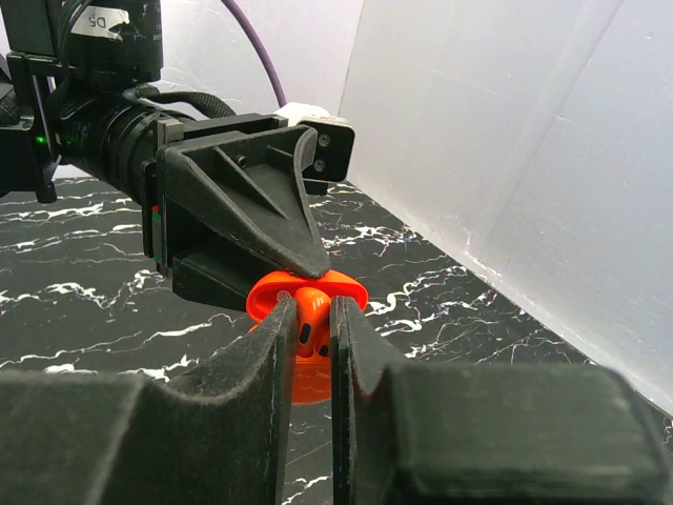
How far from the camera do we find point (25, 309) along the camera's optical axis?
37.1cm

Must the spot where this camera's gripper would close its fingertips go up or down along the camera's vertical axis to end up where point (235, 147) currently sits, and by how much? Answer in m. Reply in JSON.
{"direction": "up", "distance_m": 0.068}

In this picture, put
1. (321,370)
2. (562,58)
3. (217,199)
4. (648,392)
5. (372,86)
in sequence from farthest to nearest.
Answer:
(372,86) → (562,58) → (648,392) → (217,199) → (321,370)

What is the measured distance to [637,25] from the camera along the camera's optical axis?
1.473ft

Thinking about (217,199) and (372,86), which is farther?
(372,86)

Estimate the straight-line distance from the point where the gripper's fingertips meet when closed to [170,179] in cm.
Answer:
8.1

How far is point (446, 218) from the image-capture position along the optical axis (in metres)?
0.681

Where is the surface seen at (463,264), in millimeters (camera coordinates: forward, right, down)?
(638, 194, 12)

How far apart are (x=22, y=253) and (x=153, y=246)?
1.098ft

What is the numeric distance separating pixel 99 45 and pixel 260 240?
0.141 m

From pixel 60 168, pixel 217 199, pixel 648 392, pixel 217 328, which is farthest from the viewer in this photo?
pixel 60 168

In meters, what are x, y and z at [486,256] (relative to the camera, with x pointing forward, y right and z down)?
(0.635, 0.229, -0.001)

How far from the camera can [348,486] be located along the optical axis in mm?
74

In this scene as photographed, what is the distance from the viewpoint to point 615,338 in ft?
1.668

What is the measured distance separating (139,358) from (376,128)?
1.898ft

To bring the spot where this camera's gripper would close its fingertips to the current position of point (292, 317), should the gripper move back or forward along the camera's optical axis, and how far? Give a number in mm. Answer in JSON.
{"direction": "back", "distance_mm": 28}

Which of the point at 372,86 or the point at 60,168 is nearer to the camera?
the point at 60,168

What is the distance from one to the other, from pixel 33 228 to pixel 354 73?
1.931 ft

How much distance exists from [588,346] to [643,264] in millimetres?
121

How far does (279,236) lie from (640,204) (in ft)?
1.581

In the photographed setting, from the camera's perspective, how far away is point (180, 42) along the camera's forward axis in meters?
0.599

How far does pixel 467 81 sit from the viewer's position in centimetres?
61.6

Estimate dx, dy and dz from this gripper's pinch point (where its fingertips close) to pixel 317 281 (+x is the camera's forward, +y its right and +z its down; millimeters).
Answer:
(7, 0, -7)

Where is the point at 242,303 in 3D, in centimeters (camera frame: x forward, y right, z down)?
(18.2, -4.2, 2.1)

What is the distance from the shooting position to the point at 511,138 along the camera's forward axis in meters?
0.578

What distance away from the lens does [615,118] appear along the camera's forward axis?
1.567 feet

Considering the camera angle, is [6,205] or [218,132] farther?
[6,205]
